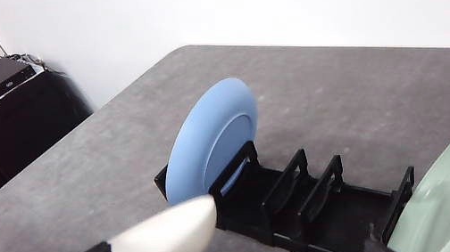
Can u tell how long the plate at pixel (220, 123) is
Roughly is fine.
17 centimetres

